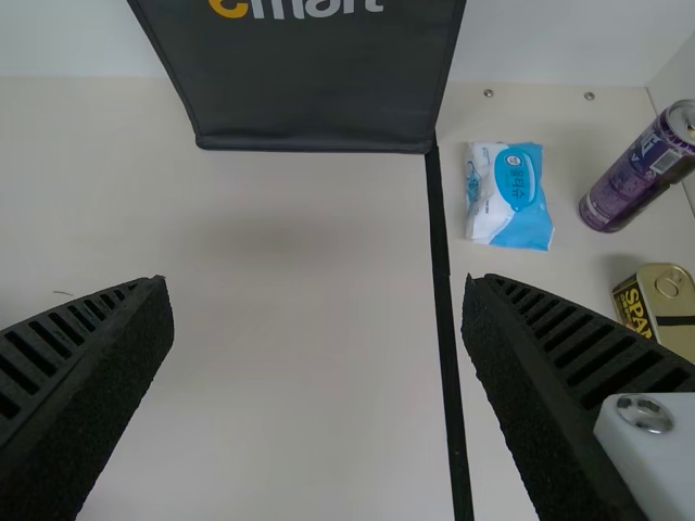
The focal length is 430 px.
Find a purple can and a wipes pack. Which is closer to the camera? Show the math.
Purple can: pixel (657, 162), depth ≈ 38.9 cm
Wipes pack: pixel (507, 211), depth ≈ 44.7 cm
Compare the depths: 38.9 < 44.7
Closer: purple can
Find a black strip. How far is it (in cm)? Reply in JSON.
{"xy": [462, 494], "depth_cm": 38.2}
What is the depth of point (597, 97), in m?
0.591
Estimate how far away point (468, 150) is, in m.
0.501
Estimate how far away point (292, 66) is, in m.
0.421
